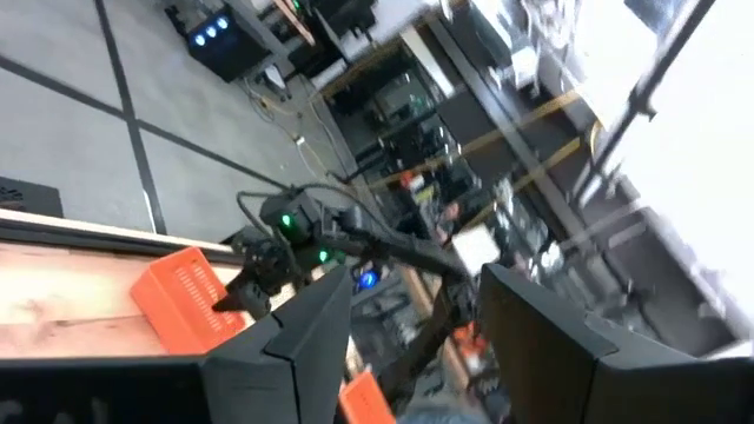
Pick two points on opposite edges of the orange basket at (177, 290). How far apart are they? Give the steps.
Physical span ≈ 12.2 cm
Edge pixels: (152, 325), (219, 281)
Span in pixels = √((219 - 152)² + (325 - 281)²) = 80 px
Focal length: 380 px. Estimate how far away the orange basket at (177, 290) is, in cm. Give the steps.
Distance from the camera = focal length · physical span / span in pixels = 380 · 12.2 / 80 = 58.0 cm
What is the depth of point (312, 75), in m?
4.626
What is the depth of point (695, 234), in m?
4.062
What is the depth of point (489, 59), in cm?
492.3
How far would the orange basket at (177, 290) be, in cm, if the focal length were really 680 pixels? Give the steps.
Distance from the camera = focal length · physical span / span in pixels = 680 · 12.2 / 80 = 103.7 cm
